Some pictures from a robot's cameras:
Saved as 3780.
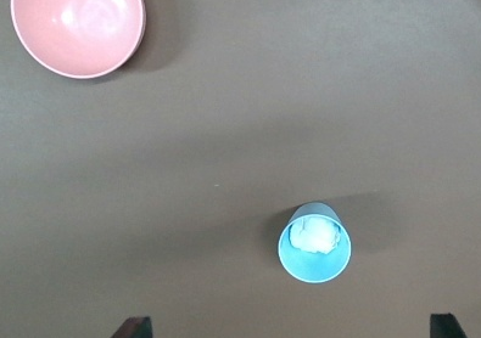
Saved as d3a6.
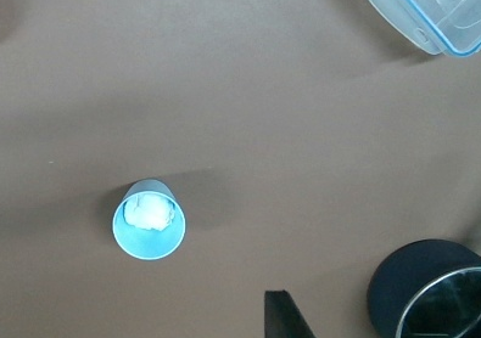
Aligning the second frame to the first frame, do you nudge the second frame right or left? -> right
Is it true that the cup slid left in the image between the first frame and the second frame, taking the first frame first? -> yes
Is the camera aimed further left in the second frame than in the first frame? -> no
